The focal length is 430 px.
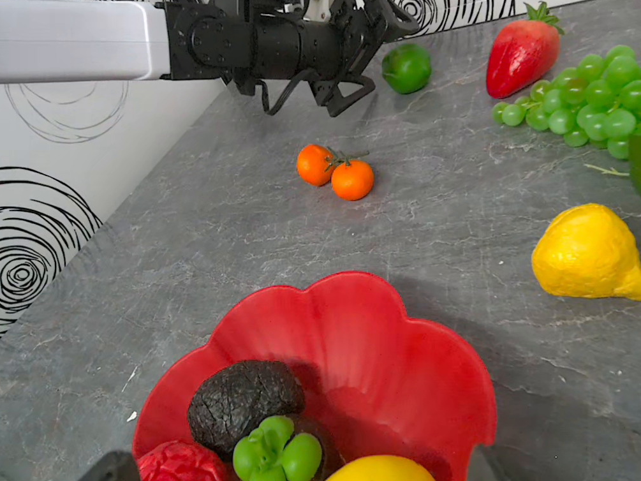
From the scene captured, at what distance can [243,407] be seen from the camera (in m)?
0.28

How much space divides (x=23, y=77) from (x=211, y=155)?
0.38 meters

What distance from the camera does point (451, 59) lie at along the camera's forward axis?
0.53 meters

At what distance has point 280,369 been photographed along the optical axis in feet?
0.97

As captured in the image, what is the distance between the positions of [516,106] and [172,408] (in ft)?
1.22

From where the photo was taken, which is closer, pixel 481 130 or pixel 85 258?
pixel 481 130

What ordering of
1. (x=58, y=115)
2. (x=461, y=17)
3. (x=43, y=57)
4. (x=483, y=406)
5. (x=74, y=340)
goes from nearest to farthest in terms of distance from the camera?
(x=483, y=406), (x=43, y=57), (x=74, y=340), (x=461, y=17), (x=58, y=115)

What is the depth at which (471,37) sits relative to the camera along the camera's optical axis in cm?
54.2

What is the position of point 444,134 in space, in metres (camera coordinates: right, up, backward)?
(0.126, 0.103, -0.446)

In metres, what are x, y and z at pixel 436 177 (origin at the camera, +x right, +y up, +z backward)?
(0.109, 0.057, -0.411)

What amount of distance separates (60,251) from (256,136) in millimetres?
395

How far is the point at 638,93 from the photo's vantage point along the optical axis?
0.983 feet

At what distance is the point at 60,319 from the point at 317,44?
0.47 m

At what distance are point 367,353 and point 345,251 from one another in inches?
4.80

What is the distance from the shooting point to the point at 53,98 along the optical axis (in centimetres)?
68.7

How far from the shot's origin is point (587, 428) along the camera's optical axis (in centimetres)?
23.8

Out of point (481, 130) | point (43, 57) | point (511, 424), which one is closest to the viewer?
point (511, 424)

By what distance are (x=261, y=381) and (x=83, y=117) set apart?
64.8cm

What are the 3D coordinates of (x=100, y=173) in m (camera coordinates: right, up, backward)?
(-0.401, 0.115, -0.755)

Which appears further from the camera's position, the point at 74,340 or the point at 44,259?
the point at 44,259

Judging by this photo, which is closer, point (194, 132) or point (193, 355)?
point (193, 355)

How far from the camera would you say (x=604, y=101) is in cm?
31.8

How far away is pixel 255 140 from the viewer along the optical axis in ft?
2.10
